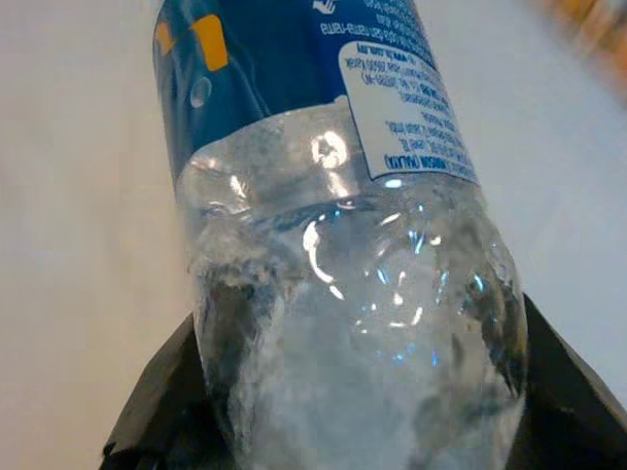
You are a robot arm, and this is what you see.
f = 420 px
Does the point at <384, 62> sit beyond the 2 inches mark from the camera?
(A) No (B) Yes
B
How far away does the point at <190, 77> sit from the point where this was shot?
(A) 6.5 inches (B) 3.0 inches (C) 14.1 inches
B
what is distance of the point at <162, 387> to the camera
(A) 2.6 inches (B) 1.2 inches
A
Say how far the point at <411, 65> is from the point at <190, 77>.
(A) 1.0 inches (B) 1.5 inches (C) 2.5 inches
B
